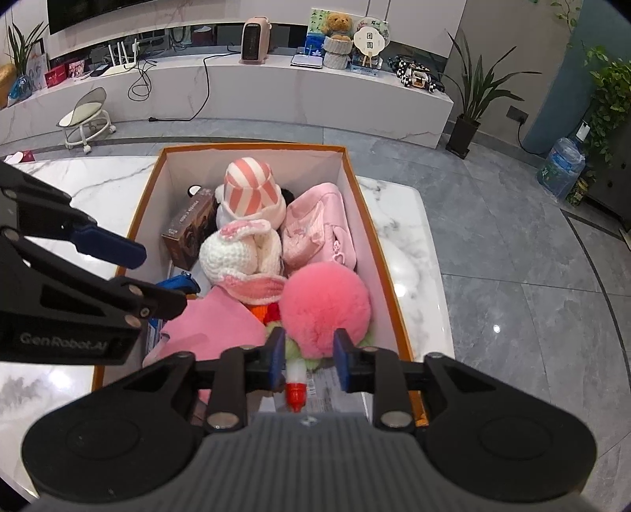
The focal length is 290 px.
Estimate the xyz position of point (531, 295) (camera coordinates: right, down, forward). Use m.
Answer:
(0.859, 0.118, 0.912)

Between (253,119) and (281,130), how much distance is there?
7.07 inches

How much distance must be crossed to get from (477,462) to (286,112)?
1524mm

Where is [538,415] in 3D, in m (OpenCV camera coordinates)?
(0.053, 0.035, 0.046)

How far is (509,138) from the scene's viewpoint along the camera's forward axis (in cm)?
156.0

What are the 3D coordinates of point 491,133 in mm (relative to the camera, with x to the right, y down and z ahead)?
(1210, -878, 1566)

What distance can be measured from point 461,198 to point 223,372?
1356mm

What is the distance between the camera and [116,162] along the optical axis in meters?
0.449

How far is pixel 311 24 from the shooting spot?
1.126 m

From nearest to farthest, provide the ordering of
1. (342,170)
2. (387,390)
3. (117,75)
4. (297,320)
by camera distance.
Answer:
(387,390)
(297,320)
(342,170)
(117,75)

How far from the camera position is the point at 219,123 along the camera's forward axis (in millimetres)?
1328

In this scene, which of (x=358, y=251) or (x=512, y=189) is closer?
(x=358, y=251)

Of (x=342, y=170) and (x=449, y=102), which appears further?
(x=449, y=102)

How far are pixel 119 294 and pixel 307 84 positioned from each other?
1.404 m

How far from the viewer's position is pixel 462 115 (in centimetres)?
132.6

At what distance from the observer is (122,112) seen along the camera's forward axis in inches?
49.09

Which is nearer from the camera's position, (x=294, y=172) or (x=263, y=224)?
(x=263, y=224)

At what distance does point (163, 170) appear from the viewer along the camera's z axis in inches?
11.57

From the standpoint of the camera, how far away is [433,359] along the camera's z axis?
8.7 cm

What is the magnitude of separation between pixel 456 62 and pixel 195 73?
4.559ft

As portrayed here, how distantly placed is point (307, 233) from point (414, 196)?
27.1 cm

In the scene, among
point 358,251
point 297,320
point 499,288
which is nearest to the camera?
point 297,320

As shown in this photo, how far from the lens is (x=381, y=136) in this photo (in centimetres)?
141.5
